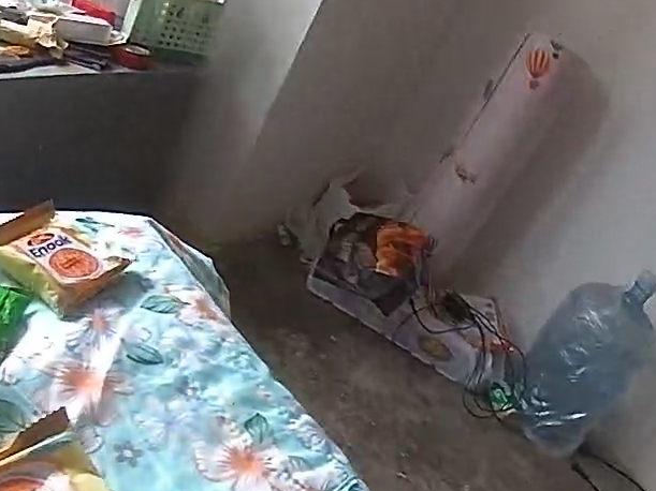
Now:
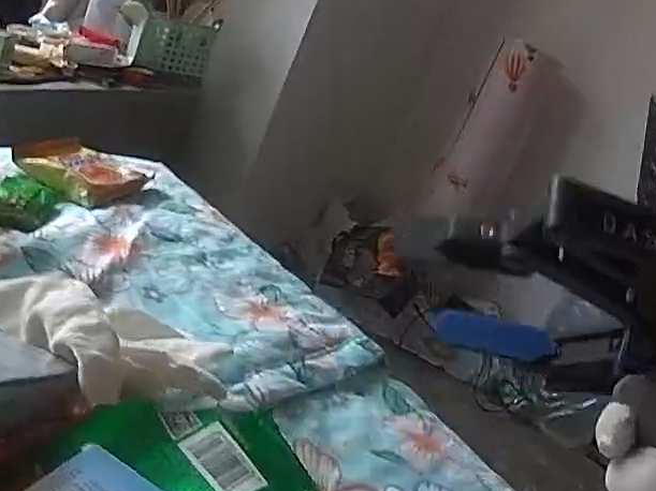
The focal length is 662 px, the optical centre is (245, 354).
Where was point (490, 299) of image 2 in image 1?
[487, 294]
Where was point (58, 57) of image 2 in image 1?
[47, 36]
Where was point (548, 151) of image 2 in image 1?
[563, 152]
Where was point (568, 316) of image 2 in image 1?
[569, 323]
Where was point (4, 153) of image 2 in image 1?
out of view
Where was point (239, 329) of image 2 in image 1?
out of view
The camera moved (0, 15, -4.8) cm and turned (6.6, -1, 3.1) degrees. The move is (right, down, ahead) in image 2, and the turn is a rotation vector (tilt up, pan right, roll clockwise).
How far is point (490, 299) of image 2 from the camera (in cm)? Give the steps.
Match in image 1: (487, 294)
Lens distortion: too large to triangulate
Estimated depth: about 177.9 cm
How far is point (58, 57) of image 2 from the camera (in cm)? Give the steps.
Match in image 1: (47, 36)
Lens distortion: too large to triangulate
Estimated depth: about 112.9 cm
